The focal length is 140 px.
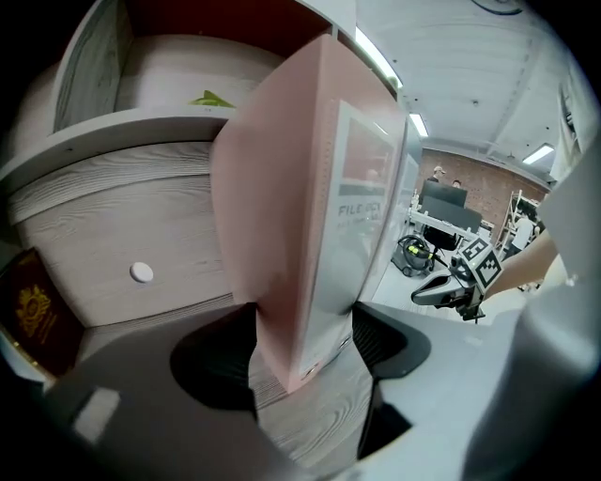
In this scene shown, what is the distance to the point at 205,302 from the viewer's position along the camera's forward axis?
0.920 feet

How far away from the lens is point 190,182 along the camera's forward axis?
19.1cm

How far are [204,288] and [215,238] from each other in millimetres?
128

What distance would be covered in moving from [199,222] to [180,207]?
0.142 feet

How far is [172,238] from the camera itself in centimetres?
20.3

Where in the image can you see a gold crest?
(37,315)

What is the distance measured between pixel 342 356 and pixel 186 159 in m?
0.43

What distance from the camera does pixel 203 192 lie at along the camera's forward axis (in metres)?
0.21

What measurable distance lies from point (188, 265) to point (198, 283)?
5.1 cm

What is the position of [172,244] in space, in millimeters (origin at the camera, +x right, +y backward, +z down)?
(-240, -207, 14)

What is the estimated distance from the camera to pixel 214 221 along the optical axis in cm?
24.4

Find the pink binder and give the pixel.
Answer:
(290,217)

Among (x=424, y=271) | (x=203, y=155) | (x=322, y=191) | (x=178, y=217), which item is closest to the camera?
(x=322, y=191)

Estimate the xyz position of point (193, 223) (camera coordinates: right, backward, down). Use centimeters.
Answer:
(-19.8, -22.1, -2.6)

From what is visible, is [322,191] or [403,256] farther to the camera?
[403,256]

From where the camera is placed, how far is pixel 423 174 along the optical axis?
10.374 ft

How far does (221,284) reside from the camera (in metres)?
0.30

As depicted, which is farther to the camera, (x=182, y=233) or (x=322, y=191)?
(x=182, y=233)

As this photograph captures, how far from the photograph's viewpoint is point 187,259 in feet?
0.77
